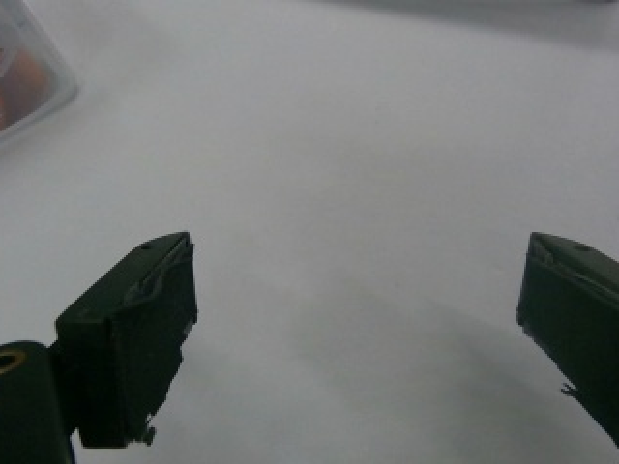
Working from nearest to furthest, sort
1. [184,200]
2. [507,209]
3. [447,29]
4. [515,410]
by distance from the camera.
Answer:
[515,410]
[507,209]
[184,200]
[447,29]

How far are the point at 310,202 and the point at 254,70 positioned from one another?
0.272 feet

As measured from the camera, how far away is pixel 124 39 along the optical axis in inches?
8.93

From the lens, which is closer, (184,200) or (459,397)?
(459,397)

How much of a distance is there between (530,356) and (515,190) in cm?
5.8

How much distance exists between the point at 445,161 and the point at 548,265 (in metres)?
0.079

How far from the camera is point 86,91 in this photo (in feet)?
0.679

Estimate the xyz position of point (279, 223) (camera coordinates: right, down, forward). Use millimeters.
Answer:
(-11, -3, 150)

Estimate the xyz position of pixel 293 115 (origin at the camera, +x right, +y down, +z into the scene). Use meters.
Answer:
(-0.007, -0.049, 0.178)

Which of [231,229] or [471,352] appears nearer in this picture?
[471,352]

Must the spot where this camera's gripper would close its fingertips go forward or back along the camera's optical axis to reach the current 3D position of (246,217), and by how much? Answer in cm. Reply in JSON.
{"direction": "forward", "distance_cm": 4.1}

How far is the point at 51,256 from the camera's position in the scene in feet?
0.518

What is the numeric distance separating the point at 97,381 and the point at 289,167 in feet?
0.368

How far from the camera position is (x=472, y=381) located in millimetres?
113

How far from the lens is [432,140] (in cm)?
16.0

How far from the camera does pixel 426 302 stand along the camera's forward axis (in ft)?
0.416

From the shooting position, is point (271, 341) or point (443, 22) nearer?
point (271, 341)

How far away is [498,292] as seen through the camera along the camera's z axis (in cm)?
12.5

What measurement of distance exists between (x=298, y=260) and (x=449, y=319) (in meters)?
0.051

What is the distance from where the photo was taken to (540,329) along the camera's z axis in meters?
0.086

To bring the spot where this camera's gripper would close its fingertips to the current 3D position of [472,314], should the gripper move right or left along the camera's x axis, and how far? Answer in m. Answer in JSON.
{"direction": "right", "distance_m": 0.036}

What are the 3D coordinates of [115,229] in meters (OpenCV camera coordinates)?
(-0.073, -0.001, 0.160)

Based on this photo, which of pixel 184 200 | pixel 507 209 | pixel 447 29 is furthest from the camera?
pixel 447 29

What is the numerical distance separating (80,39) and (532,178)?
0.784 feet

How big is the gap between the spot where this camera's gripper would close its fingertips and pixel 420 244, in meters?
0.035

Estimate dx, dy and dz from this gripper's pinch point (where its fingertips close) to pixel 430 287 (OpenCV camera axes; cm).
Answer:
(2.6, 1.1, 1.7)

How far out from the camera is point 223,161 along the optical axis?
0.170 metres
